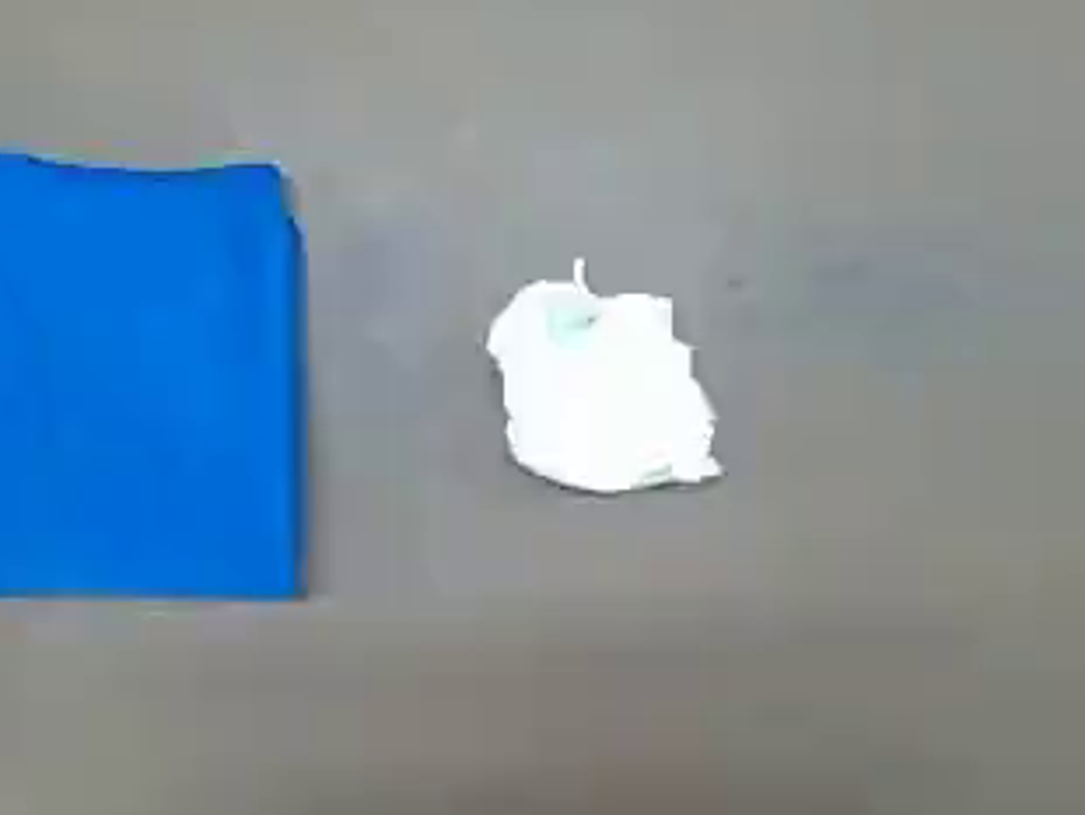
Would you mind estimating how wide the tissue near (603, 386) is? around 8.2 cm
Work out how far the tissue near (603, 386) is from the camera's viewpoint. around 58.0 cm
